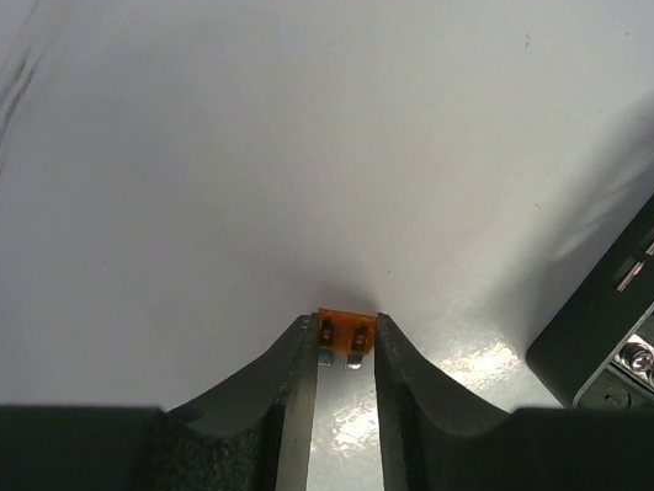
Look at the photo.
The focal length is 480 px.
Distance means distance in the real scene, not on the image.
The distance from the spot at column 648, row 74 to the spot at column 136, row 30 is 5.8 inches.
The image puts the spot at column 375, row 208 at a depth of 5.7 inches.
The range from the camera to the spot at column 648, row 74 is 5.4 inches.
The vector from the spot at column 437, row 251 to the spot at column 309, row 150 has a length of 1.9 inches.
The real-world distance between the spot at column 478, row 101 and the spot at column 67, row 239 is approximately 5.1 inches.
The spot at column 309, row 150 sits 5.6 inches from the camera.
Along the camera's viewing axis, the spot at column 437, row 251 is 5.8 inches out.
